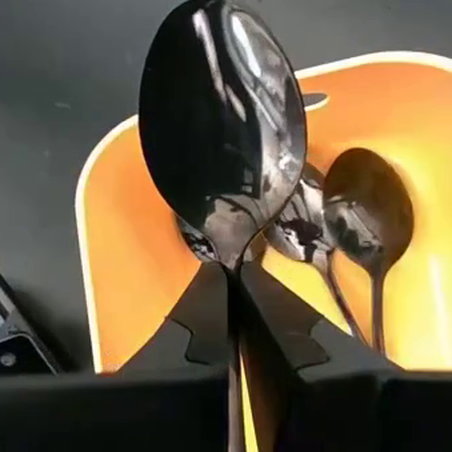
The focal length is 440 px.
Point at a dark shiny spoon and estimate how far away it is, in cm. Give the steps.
Position in the image: (220, 98)
Edge pixels: (156, 34), (283, 204)
Size in the image = √((283 - 156)² + (204 - 34)²) = 212 px
Actual size ≈ 5.4 cm
Depth = focal length · actual size / size in the image = 440 · 5.4 / 212 = 11.2 cm
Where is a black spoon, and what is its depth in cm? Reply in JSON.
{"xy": [298, 234], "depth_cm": 19.5}
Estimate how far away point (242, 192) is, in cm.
10.7
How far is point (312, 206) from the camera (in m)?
0.191
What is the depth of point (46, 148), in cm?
26.7
